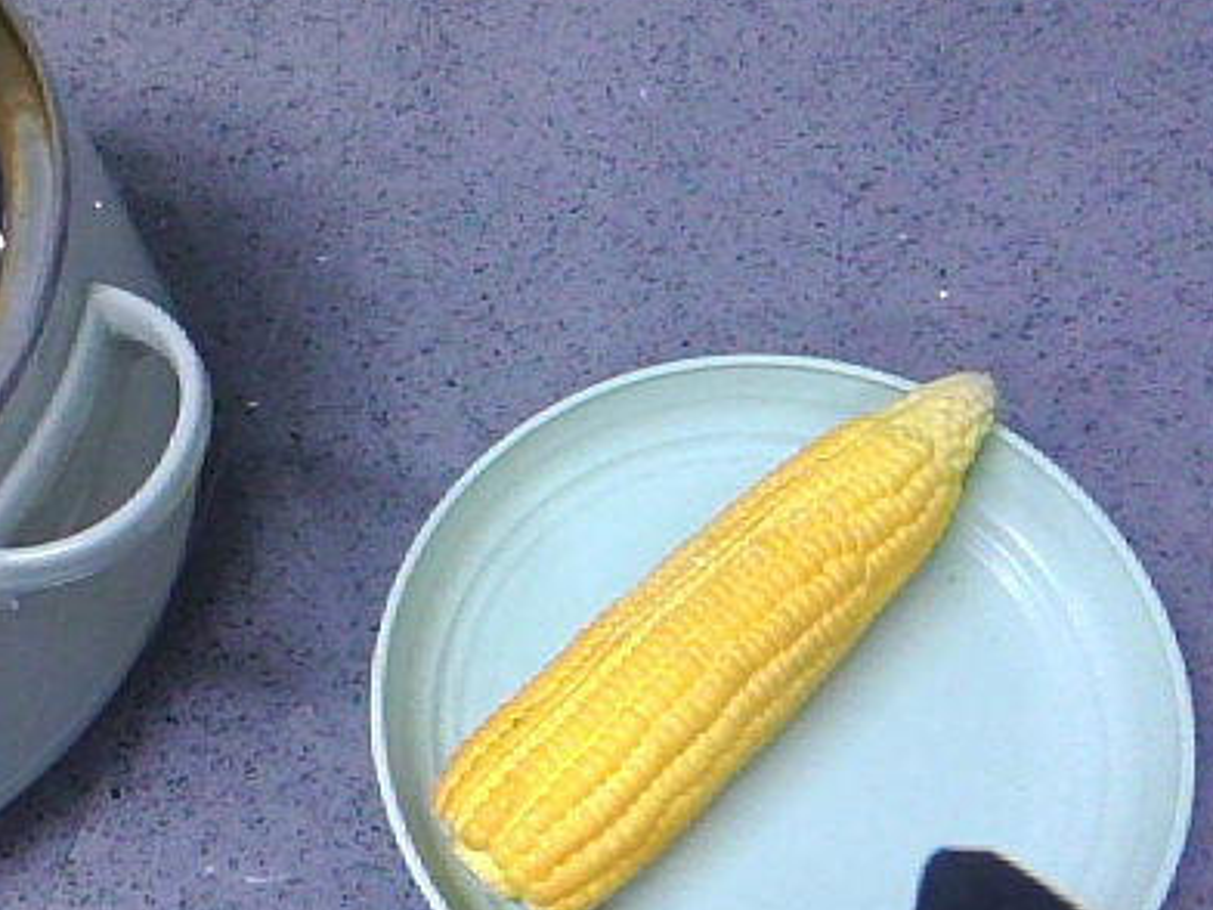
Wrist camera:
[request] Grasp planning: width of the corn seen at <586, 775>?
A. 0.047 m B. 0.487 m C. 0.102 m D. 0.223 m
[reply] A
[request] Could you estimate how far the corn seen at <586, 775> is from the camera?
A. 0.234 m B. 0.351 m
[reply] B
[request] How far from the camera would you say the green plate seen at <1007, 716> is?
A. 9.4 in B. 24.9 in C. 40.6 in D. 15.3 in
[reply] D
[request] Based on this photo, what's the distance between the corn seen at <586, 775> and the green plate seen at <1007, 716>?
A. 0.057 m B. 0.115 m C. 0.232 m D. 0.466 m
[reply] B
